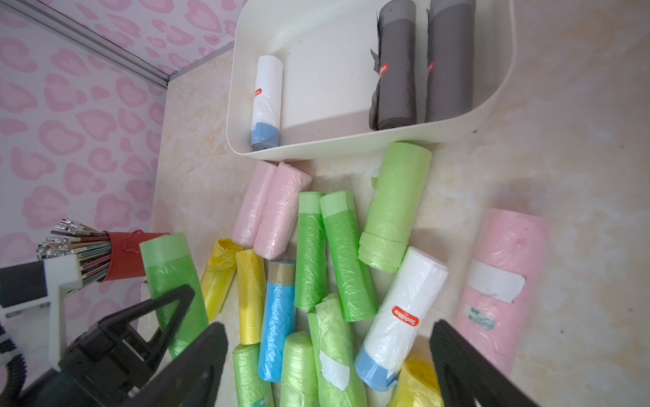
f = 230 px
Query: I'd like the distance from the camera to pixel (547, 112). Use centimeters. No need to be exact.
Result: 24
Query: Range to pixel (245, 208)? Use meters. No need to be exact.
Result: 0.37
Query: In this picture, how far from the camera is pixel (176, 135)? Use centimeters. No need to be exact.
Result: 60
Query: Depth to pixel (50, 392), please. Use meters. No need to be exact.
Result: 0.18
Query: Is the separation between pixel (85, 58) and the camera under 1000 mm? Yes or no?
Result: yes
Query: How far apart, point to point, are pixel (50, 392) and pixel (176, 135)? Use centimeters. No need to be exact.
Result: 54
